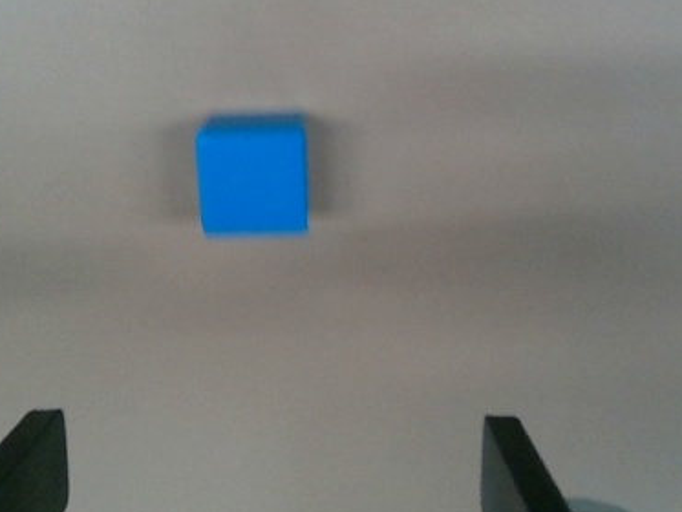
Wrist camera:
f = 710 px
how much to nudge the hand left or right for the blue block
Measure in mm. Left: 22 mm
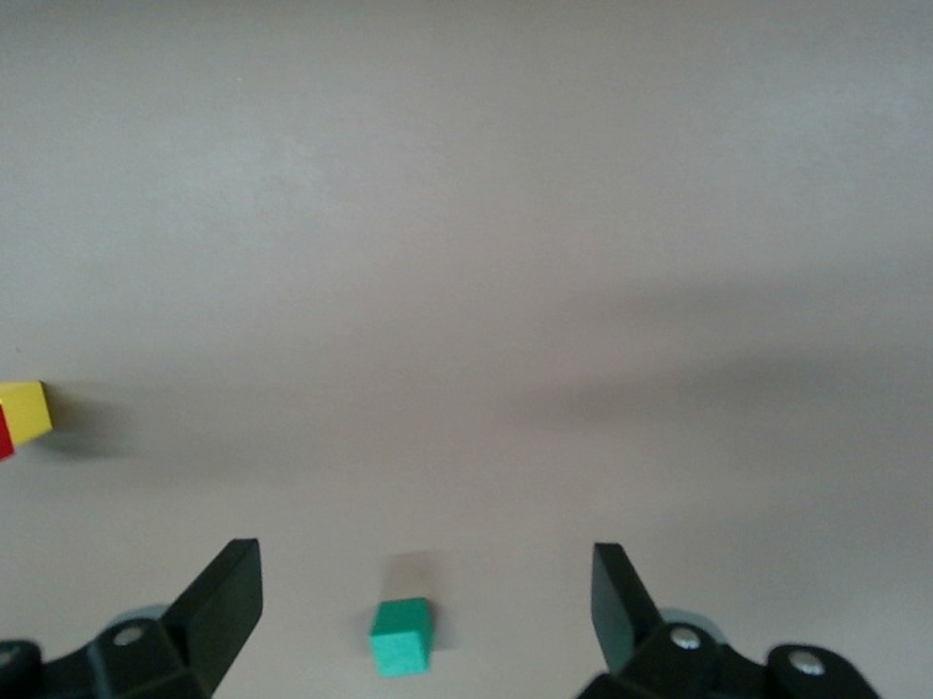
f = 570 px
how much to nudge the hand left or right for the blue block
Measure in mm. Left: 50 mm
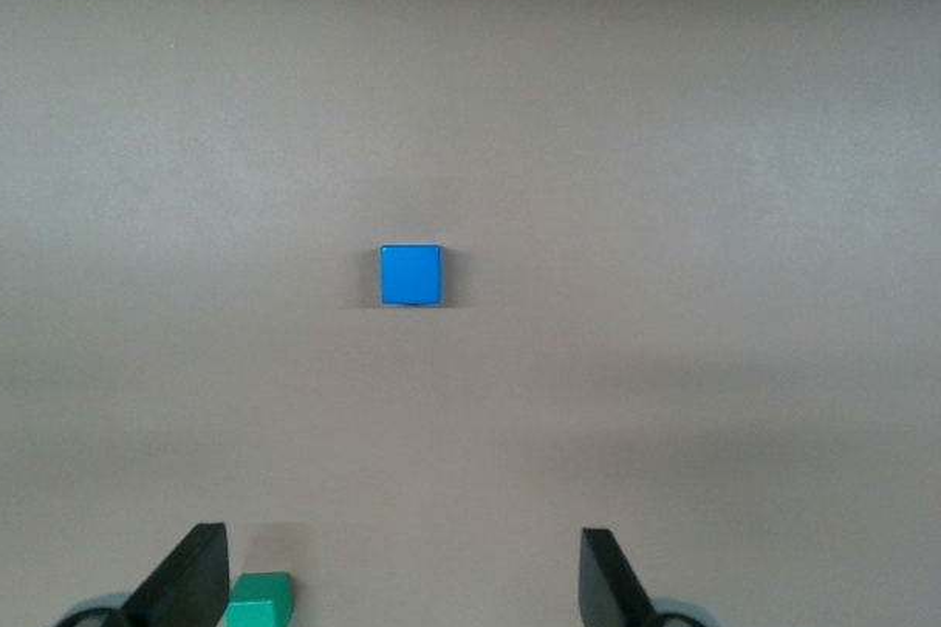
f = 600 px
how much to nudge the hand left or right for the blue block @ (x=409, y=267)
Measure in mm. Left: 20 mm
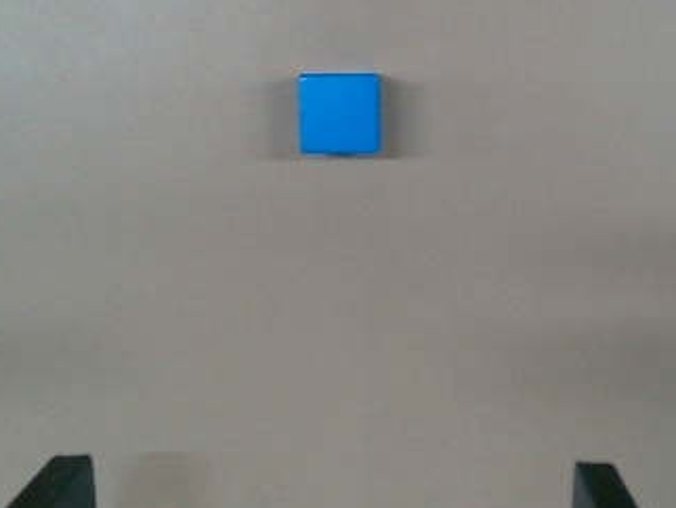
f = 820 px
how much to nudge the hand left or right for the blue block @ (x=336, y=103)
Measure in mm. Left: 22 mm
